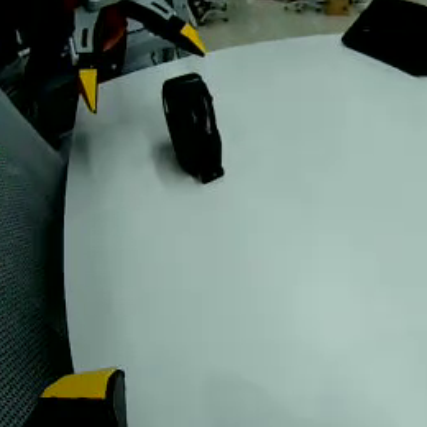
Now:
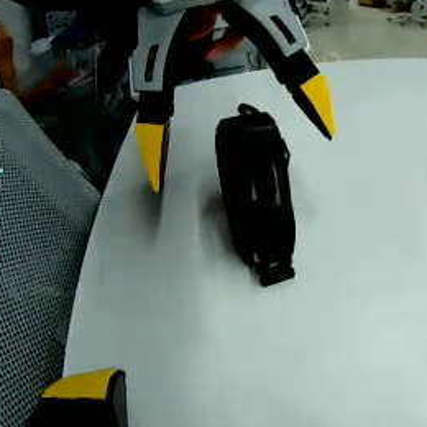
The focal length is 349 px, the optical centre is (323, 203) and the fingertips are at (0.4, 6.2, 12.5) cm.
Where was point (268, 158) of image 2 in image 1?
[203, 97]
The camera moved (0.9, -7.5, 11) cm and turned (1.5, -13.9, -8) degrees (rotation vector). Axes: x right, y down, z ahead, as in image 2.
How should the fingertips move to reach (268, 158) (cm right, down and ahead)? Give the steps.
Same point in image 1: (203, 97)
Lens distortion: too large to triangulate
Depth by eye ≈ 21.3 cm
Right of the camera = (x - centre x) · depth / focal length = (268 - 323) · 21.3 / 349 = -3.4 cm
Down from the camera = (y - centre y) · depth / focal length = (158 - 203) · 21.3 / 349 = -2.7 cm
Offset = (right, down, depth) - fingertips = (-3.4, -2.7, 21.3) - (0.4, 6.2, 12.5) = (-3.8, -8.9, 8.8) cm
If I closed now, would that point be between the fingertips? no
